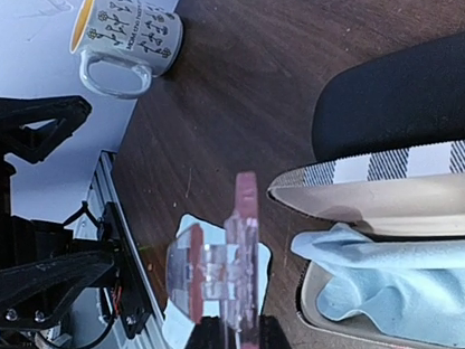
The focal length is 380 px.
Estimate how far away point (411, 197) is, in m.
0.136
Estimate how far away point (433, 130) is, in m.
0.149
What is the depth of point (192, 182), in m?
0.364
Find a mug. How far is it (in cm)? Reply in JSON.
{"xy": [121, 35], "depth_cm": 40.3}
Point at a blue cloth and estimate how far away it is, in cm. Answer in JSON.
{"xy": [429, 282], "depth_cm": 14.8}
